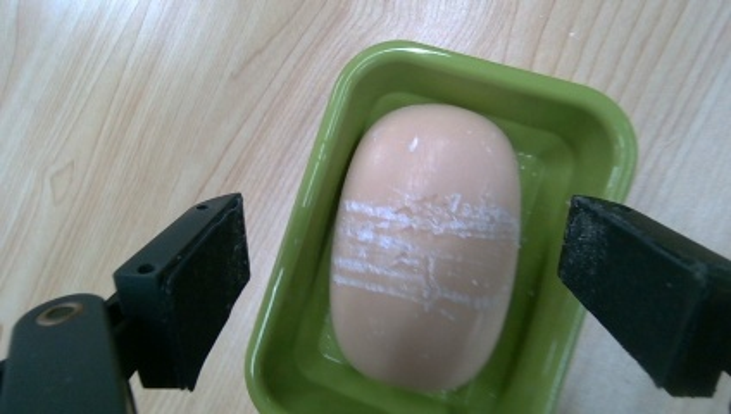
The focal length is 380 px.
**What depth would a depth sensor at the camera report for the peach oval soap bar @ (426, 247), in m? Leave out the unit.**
0.113

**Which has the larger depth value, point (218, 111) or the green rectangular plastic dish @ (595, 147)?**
point (218, 111)

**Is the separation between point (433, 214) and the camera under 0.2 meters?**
Yes.

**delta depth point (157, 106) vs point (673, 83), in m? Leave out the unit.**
0.033

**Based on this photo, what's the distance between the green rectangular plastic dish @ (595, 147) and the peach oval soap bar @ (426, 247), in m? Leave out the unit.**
0.063

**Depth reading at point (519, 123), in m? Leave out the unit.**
0.135

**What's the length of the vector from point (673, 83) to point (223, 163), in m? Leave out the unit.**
0.180

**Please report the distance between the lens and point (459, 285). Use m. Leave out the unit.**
0.112

